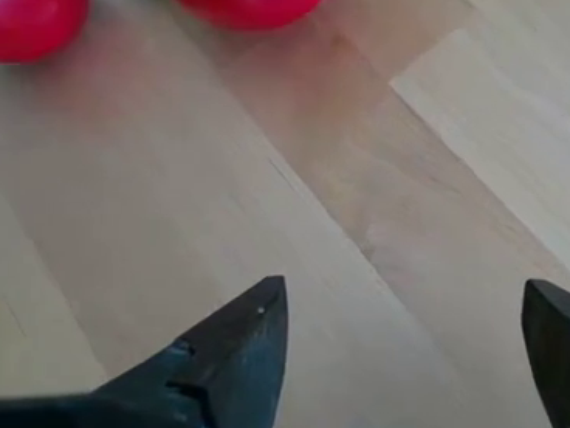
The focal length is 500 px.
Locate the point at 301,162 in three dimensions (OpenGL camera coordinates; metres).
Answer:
(0.007, 0.019, -0.186)

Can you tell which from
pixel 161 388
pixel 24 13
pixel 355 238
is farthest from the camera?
pixel 24 13

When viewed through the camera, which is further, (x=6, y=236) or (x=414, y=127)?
(x=6, y=236)

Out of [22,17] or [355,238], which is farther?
[22,17]

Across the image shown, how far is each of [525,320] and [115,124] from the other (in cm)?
17.2

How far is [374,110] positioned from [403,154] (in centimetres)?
2.1

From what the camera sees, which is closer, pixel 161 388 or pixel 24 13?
pixel 161 388

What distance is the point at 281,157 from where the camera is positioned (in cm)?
18.9

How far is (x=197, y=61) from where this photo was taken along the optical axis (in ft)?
0.700

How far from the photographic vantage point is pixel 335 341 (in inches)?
6.43

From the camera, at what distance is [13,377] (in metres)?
0.191

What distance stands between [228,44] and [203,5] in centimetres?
3.2

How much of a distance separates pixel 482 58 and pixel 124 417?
179mm

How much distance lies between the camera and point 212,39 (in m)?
0.215

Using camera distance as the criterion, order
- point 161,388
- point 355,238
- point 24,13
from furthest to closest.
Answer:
point 24,13 → point 355,238 → point 161,388

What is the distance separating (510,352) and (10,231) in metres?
0.187

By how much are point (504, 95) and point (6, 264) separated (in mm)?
194

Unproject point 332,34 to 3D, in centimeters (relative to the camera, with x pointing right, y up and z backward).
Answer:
(1.9, 7.1, -20.0)

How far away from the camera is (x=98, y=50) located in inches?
8.99

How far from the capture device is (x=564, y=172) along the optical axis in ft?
0.522

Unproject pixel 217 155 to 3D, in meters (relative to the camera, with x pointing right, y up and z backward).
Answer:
(-0.024, 0.022, -0.197)

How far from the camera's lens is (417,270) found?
0.534ft

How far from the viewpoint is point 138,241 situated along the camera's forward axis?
194 mm
